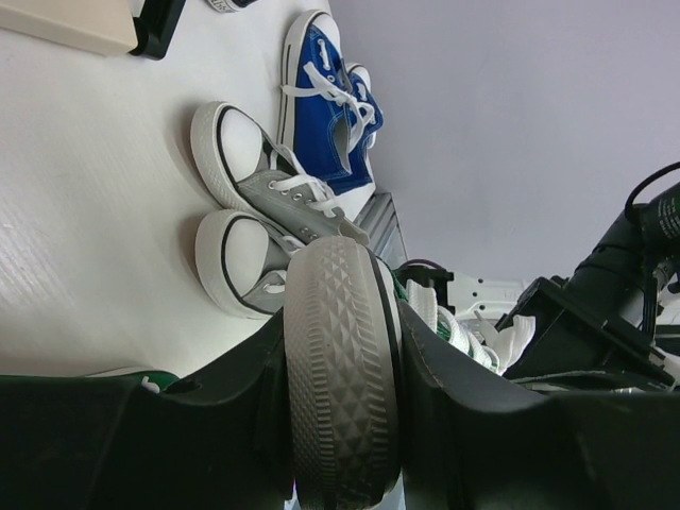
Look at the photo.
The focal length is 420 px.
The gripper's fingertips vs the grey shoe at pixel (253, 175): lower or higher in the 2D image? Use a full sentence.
The gripper's fingertips are lower in the 2D image.
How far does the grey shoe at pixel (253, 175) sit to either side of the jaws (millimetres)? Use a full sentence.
The TCP must translate sideways to align with the grey shoe at pixel (253, 175), by 85 millimetres to the left.
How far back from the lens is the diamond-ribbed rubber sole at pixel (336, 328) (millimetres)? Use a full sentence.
The scene depth at the diamond-ribbed rubber sole at pixel (336, 328) is 102 millimetres.
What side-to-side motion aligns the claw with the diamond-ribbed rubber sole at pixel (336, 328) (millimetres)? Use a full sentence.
The left-right offset of the diamond-ribbed rubber sole at pixel (336, 328) with respect to the end effector is 3 millimetres to the left.
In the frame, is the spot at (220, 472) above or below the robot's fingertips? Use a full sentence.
The spot at (220, 472) appears below the robot's fingertips in the frame.
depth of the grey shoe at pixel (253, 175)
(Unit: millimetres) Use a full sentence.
The distance between the lens and the grey shoe at pixel (253, 175) is 369 millimetres.
